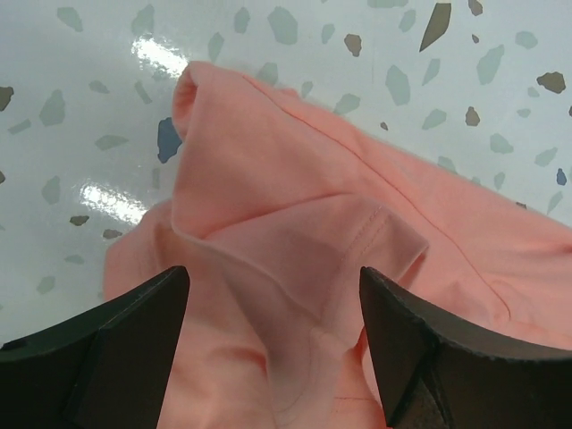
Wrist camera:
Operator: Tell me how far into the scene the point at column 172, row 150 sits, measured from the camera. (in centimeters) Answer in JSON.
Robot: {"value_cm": 17.1}
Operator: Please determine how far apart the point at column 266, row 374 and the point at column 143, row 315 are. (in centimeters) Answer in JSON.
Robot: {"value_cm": 11.1}
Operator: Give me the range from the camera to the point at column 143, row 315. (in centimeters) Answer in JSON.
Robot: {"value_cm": 10.3}
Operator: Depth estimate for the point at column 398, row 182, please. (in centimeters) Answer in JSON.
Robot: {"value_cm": 18.4}
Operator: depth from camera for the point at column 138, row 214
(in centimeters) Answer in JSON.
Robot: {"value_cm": 17.5}
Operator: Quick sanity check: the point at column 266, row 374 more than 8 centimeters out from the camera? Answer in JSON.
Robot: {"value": true}
